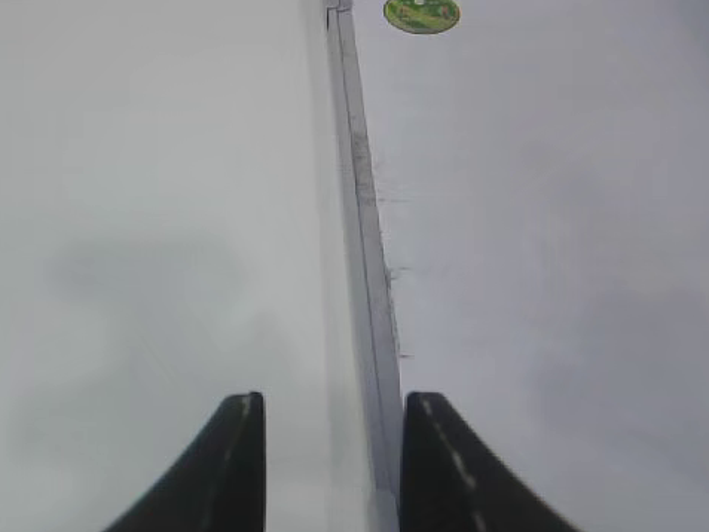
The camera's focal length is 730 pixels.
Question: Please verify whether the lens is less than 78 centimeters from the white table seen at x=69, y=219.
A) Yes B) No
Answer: A

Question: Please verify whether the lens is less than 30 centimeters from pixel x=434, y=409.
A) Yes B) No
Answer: A

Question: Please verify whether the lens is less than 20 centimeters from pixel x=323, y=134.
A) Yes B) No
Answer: B

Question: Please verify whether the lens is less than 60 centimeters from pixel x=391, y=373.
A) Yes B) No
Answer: A

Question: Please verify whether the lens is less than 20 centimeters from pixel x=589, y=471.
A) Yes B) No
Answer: B

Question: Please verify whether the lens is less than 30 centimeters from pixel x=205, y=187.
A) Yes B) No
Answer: B

